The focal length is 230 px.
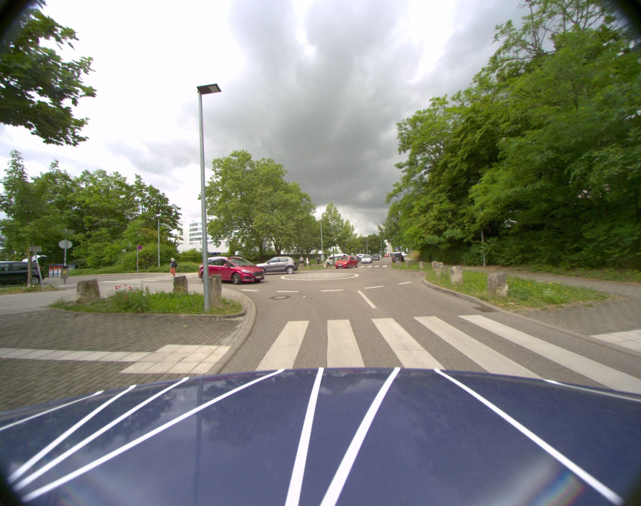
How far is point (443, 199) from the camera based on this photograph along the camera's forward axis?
18.0 metres

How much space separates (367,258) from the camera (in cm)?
4067

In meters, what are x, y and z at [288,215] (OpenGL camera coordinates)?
(-4.78, 5.64, -32.02)

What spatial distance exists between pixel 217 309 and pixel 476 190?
15.3 metres

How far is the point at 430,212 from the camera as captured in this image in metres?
18.4

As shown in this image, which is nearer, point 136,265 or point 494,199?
point 494,199

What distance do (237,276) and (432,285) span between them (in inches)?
398

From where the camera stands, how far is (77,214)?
33.1 m

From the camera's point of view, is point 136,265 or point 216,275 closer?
point 216,275

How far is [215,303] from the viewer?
20.4 feet

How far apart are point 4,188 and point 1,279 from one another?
7.71 meters

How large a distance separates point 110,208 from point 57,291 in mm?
31257

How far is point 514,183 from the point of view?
33.7ft

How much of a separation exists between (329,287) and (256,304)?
423 centimetres

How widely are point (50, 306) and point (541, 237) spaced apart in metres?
20.3

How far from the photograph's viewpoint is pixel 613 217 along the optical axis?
8.21 meters

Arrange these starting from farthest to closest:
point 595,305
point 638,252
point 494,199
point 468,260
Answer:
point 468,260, point 494,199, point 638,252, point 595,305

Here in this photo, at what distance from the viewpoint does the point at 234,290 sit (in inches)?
461

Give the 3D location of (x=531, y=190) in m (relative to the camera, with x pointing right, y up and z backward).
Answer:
(8.42, 2.62, -9.05)

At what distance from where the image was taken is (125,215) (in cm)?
3690

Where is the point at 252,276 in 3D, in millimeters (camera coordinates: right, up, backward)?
(-4002, -1232, -13063)

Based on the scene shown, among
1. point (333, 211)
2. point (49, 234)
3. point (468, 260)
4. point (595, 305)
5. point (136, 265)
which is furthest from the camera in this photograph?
point (333, 211)
